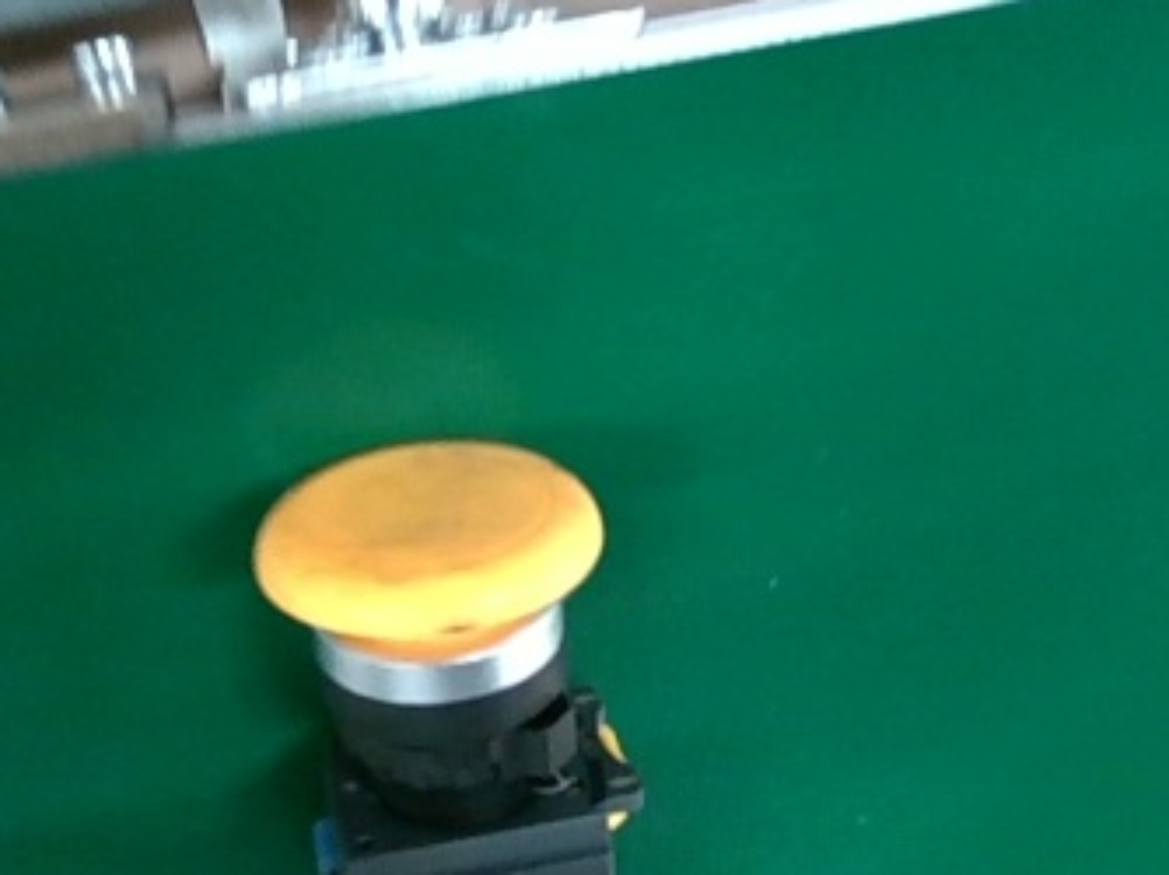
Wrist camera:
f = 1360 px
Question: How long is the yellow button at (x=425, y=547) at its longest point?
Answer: 4.0 cm.

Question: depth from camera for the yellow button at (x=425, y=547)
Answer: 15.4 cm.

